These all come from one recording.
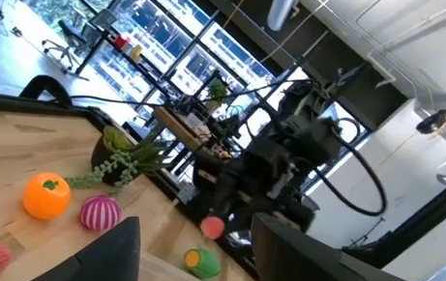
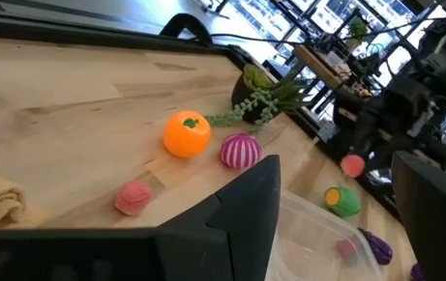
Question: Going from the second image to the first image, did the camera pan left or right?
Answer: right

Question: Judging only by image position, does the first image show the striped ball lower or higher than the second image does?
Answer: lower

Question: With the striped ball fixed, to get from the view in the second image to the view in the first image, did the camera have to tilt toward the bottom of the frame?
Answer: no

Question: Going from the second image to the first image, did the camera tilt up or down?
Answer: up

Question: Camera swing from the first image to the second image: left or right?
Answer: left

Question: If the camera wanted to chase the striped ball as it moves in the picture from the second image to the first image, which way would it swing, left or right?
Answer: left

